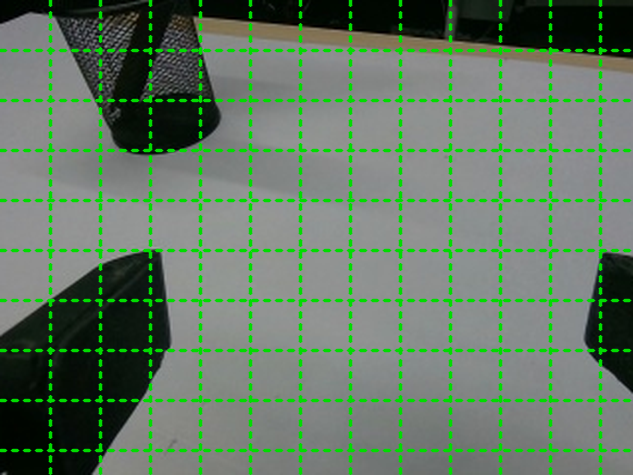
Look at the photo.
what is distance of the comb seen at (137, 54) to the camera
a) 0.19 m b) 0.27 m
b
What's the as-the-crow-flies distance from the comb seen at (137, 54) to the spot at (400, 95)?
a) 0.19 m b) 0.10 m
a
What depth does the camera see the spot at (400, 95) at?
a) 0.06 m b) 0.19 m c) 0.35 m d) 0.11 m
c
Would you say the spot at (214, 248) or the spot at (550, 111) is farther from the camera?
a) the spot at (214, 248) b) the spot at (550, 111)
b
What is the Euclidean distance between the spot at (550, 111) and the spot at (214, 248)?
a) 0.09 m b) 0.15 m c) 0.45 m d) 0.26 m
d
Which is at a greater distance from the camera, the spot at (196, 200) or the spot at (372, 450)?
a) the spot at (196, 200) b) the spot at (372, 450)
a
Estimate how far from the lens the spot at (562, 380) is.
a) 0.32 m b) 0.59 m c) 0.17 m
c
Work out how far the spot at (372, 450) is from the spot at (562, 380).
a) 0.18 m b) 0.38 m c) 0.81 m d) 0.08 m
d
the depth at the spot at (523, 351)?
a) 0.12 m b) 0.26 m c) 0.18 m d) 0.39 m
c
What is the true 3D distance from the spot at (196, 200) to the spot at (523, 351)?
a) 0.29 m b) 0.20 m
b
